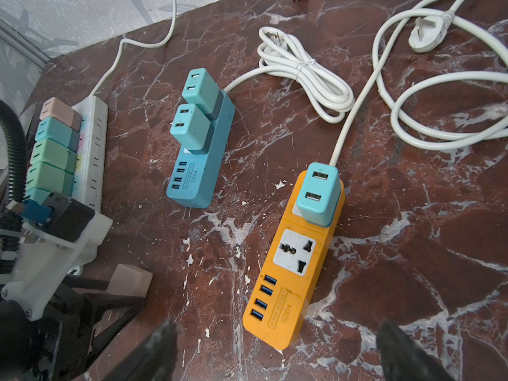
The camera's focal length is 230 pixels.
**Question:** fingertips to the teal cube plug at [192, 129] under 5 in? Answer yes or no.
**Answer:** no

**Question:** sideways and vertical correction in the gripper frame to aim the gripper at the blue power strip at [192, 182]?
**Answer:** left: 107 mm, down: 26 mm

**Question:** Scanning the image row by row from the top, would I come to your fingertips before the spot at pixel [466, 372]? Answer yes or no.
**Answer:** yes

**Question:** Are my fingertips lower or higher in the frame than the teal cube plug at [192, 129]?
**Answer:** lower

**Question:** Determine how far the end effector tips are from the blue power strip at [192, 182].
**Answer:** about 235 mm

